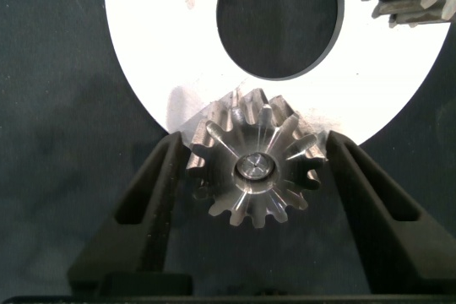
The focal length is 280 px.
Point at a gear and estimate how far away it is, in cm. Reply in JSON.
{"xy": [257, 171], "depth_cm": 10.7}
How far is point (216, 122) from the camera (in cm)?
10.4
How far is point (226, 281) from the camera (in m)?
0.173
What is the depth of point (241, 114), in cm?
10.2
